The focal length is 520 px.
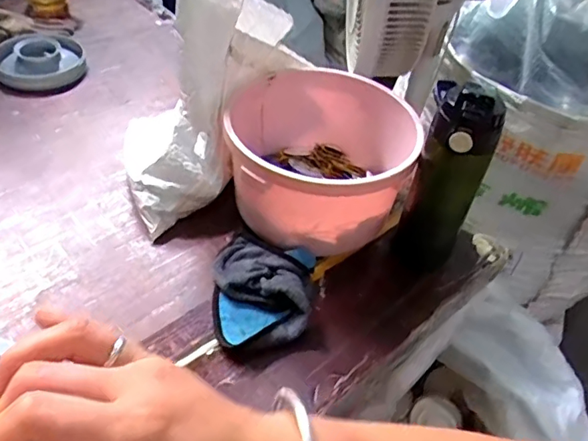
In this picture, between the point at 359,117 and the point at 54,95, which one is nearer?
the point at 359,117

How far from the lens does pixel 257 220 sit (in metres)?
0.609

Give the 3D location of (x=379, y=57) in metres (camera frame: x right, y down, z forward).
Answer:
(0.123, -0.236, 0.757)

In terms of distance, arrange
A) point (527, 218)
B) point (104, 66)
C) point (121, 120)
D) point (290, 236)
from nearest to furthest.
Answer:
point (290, 236) → point (121, 120) → point (104, 66) → point (527, 218)

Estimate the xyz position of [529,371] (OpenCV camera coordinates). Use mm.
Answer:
(326, 210, 724)

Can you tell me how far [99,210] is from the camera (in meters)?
0.647

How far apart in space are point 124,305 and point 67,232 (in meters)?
0.136

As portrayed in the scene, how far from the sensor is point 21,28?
88.9 cm

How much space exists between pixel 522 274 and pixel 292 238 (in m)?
0.781

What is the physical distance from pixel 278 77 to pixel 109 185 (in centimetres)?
26.0

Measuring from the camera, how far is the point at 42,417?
20.4cm

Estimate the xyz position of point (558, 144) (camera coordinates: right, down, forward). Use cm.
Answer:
(43.2, -12.4, 85.5)

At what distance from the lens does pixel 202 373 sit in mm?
506

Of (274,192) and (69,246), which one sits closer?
(274,192)

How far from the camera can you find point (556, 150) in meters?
0.865

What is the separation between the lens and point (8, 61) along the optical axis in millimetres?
820

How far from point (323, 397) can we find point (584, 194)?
2.348ft

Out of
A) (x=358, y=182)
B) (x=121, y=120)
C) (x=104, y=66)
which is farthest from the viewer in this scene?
(x=104, y=66)

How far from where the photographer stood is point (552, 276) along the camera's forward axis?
46.12 inches

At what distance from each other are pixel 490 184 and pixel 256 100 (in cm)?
54.2

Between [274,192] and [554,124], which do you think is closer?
[274,192]

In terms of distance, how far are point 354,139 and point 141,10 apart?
1.943ft

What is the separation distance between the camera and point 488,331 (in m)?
0.752
